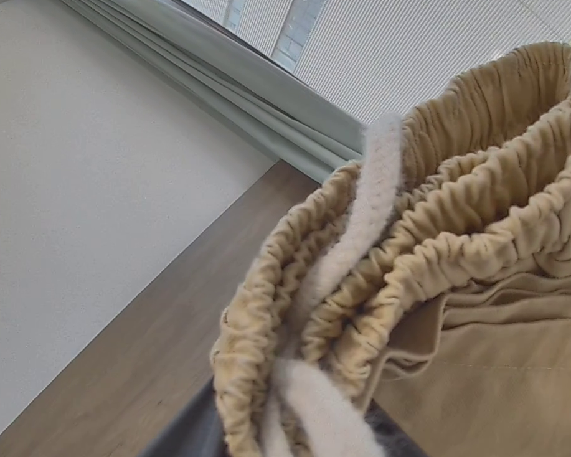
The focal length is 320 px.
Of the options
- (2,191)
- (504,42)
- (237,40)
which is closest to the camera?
(504,42)

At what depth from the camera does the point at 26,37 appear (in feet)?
4.089

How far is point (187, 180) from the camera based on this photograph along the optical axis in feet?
3.833

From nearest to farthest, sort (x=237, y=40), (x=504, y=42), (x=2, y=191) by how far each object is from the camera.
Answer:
1. (x=504, y=42)
2. (x=2, y=191)
3. (x=237, y=40)

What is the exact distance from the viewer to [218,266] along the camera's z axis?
1.020 m

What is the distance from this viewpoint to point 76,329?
81.0cm

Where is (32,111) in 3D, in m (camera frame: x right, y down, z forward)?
(-1.072, -0.475, 1.082)

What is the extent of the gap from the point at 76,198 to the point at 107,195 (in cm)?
10.9

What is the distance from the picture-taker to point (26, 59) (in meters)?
1.184

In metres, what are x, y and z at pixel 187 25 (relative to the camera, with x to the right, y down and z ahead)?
(-0.389, -0.799, 1.103)

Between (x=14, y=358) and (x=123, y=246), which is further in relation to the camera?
(x=123, y=246)

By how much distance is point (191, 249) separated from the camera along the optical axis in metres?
1.022

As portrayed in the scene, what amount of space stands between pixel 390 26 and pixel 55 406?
4.858 ft

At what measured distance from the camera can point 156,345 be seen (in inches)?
33.49

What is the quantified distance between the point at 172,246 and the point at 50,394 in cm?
57.8

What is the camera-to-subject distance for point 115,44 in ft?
4.550

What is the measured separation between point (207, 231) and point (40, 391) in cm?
69.7

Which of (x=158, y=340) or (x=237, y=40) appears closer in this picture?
(x=158, y=340)

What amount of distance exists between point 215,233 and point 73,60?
3.823ft

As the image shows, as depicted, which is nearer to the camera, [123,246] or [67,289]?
[67,289]

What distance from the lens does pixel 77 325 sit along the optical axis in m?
0.815

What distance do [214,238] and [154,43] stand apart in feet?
2.983

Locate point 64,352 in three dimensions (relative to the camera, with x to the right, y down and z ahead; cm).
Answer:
(-61.2, 35.6, 76.7)
